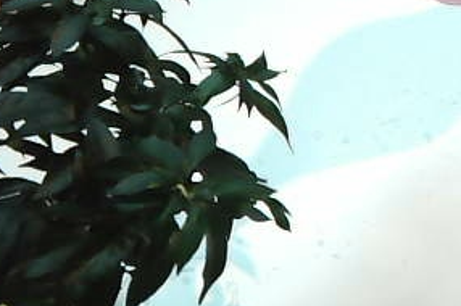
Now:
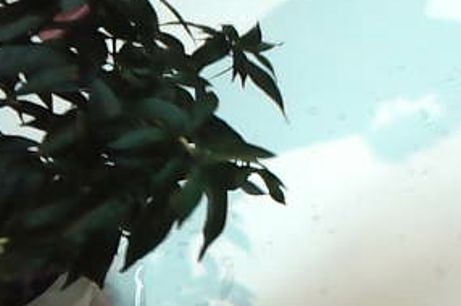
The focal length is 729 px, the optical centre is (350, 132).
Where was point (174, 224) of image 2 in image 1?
[174, 269]
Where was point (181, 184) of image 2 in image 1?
[181, 222]
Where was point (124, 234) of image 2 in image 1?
[127, 270]
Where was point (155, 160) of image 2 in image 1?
[154, 204]
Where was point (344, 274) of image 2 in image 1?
[347, 300]
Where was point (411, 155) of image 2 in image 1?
[415, 180]
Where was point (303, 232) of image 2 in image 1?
[308, 258]
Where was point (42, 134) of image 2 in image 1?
[42, 174]
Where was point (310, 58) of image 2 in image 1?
[314, 84]
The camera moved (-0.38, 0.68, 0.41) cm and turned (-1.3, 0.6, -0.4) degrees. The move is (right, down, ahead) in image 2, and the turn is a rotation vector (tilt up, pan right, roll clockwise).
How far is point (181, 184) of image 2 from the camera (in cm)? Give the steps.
Match in image 1: (181, 222)
Lens distortion: small
Corrected for the turn = (181, 222) rotated by (1.3, -0.6, 0.4) degrees = (173, 204)
Disparity in y = 204 - 184 = 20 px
Pixels from centre = 204 - 132 = 72 px
Depth = (focal length * move down - pixels from centre * move ahead) / disparity = (729 * 0.68 - 72 * 0.41) / 20 = (495.72 - 29.52) / 20 = 466.2 / 20 = 23.3 cm
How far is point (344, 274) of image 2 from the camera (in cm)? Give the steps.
Match in image 1: (347, 300)
Lens distortion: small
Corrected for the turn = (347, 300) rotated by (1.3, -0.6, 0.4) degrees = (338, 283)
Disparity in y = 283 - 274 = 9 px, too small to triangulate
Depth by eye: about 51.8 cm
